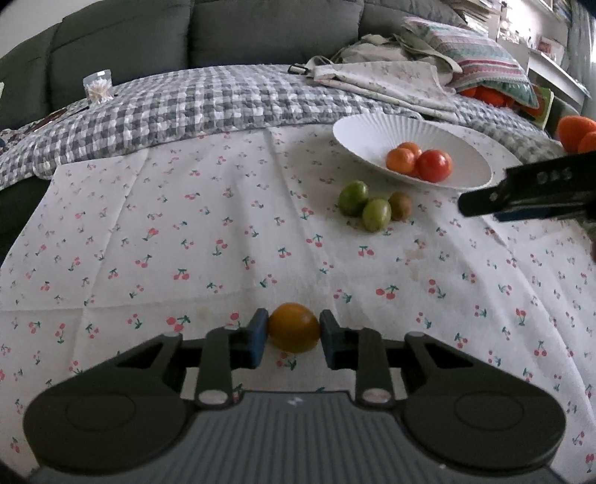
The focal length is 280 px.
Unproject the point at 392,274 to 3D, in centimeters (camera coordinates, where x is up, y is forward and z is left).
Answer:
(-2.0, 21.1, -7.8)

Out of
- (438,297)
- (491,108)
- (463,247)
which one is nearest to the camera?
(438,297)

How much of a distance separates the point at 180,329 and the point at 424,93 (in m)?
0.635

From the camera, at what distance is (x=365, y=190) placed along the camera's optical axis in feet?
0.834

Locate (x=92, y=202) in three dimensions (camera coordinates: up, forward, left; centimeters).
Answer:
(6.1, 28.4, 26.0)

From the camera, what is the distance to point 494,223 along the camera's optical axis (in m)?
0.262

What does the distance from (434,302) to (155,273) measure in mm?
225

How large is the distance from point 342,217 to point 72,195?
37.0 centimetres

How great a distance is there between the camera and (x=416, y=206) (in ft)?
0.919

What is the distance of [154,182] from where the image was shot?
12.27 inches

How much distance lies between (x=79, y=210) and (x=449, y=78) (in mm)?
824

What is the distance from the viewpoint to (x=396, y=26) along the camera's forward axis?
2.399ft

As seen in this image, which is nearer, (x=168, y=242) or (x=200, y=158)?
(x=168, y=242)

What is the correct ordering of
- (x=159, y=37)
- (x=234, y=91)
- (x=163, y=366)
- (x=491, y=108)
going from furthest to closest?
(x=159, y=37)
(x=491, y=108)
(x=234, y=91)
(x=163, y=366)

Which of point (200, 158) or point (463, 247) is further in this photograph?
point (200, 158)

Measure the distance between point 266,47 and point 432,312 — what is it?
898mm

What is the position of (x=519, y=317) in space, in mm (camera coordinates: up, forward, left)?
(-58, 175, -192)

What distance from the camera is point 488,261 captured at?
22.0 cm

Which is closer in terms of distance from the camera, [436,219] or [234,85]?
[436,219]

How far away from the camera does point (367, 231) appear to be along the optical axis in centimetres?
25.2

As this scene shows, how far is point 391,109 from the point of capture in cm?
44.0

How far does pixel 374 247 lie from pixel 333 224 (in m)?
0.045

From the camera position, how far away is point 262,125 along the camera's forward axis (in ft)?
1.324
